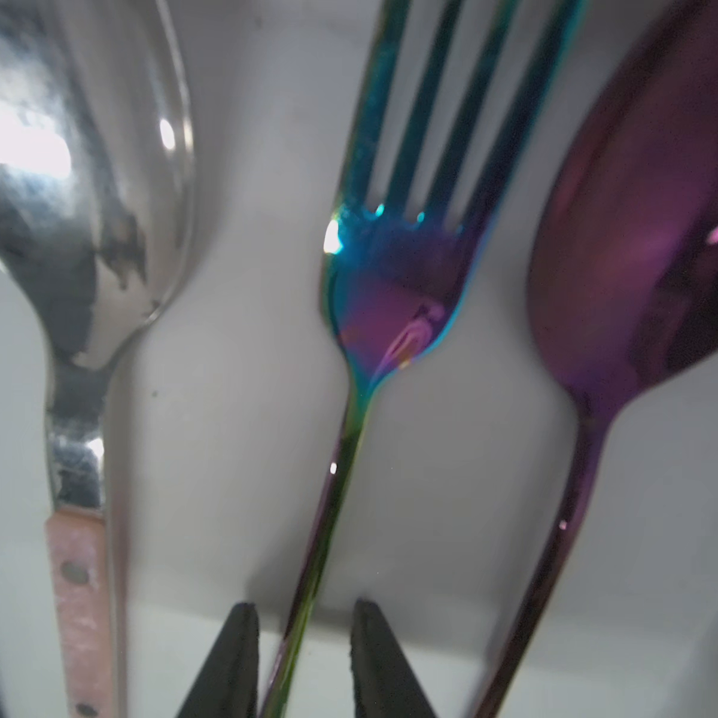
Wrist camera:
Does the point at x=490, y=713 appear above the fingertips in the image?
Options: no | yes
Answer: no
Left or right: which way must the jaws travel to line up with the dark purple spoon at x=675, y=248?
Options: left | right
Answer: right
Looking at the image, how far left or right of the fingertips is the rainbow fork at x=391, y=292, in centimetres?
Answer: 1.2 centimetres right.
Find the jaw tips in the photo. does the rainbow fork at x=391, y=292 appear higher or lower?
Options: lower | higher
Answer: higher
